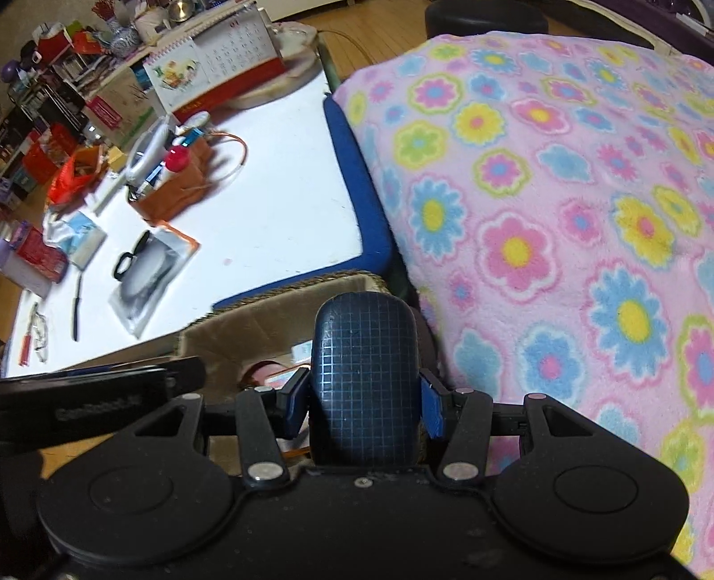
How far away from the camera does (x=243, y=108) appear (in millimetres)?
567

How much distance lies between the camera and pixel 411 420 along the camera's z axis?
0.386ft

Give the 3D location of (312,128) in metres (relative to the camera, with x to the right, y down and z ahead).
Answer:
(-0.085, -0.267, 0.483)

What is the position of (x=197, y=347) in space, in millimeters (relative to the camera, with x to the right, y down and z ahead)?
(-183, 57, 327)

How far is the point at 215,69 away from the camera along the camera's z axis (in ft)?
1.578

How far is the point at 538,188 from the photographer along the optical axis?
0.230m

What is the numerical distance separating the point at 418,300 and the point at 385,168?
0.470 ft

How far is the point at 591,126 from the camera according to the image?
0.799ft

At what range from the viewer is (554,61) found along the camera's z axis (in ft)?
1.061

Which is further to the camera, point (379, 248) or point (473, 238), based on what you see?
point (379, 248)

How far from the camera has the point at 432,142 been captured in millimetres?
303

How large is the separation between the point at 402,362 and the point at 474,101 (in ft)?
1.001

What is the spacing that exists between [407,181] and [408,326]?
20.9 centimetres

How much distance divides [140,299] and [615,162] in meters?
0.572

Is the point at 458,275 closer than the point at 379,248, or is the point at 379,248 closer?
the point at 458,275

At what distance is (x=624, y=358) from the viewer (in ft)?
0.538

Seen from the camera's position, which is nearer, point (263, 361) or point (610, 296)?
point (610, 296)
